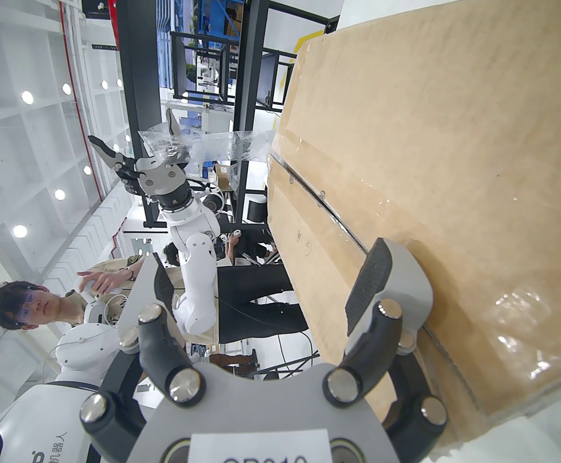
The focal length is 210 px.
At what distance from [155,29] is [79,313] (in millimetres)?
1069

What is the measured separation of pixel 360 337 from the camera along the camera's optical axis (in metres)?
0.069

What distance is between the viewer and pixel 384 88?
0.368ft

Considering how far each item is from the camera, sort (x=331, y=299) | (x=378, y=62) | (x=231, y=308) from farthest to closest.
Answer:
1. (x=231, y=308)
2. (x=331, y=299)
3. (x=378, y=62)

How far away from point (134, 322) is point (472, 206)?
14.8 cm

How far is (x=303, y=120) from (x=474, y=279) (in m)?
0.176

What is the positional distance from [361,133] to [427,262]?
0.084 metres

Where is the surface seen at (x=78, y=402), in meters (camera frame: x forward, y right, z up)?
(0.347, -0.349, -0.308)

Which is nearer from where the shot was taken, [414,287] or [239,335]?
[414,287]

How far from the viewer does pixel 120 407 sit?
0.064 meters

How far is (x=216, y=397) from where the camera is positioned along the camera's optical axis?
0.200 ft

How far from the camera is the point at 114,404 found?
0.063 m

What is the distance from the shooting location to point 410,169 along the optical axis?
0.324ft

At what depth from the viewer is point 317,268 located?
0.171 metres

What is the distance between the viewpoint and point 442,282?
9.0 cm

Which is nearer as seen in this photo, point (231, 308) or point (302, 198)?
point (302, 198)

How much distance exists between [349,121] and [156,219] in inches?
30.52

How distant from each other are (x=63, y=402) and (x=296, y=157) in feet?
1.843

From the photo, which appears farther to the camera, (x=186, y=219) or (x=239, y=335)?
(x=239, y=335)

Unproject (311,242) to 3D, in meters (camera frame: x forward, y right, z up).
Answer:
(0.181, 0.031, -0.012)

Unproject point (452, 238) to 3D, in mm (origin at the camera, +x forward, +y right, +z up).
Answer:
(98, 85, -5)

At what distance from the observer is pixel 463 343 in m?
0.083

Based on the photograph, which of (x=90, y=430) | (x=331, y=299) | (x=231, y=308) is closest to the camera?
(x=90, y=430)
